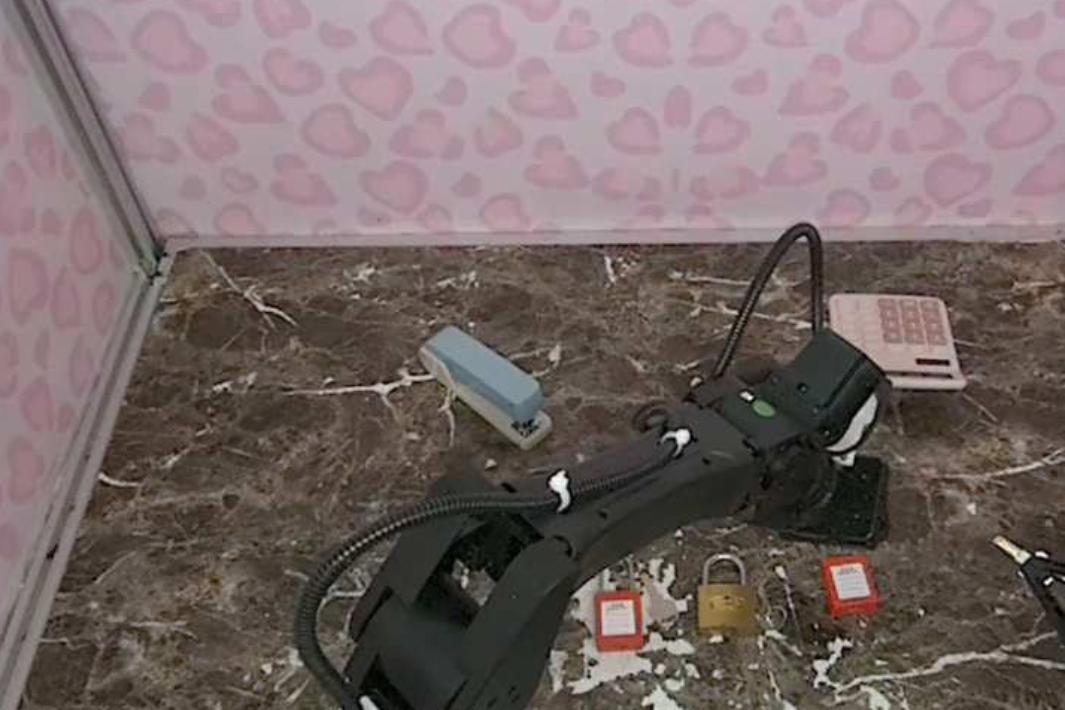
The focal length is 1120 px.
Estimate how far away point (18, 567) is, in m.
1.028
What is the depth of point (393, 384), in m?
1.107
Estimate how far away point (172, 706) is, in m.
0.906
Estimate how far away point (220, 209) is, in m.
1.241
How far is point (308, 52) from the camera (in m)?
1.085
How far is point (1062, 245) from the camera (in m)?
1.233
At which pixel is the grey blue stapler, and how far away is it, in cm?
(498, 393), 103.3 cm
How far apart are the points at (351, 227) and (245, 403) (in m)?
0.256
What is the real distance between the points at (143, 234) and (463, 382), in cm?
43.9
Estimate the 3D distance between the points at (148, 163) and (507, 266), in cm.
39.6
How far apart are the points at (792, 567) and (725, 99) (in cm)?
47.1
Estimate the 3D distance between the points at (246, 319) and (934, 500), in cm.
71.3
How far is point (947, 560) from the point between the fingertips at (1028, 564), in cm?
17.5
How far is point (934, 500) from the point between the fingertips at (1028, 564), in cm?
21.3
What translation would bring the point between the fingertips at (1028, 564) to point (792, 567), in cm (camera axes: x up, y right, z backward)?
-3.7, -14.6, -16.5
